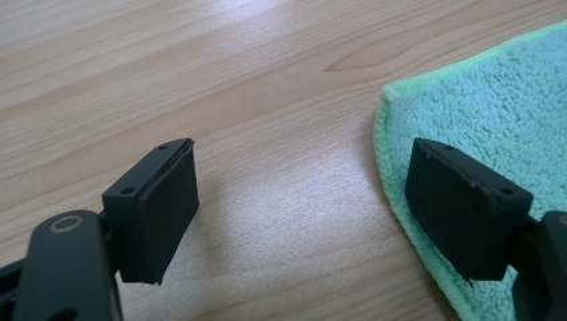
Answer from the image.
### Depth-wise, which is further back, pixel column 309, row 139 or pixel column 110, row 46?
Pixel column 110, row 46.

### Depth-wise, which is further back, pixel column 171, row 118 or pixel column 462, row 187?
Pixel column 171, row 118.

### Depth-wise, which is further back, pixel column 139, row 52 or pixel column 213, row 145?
Pixel column 139, row 52.

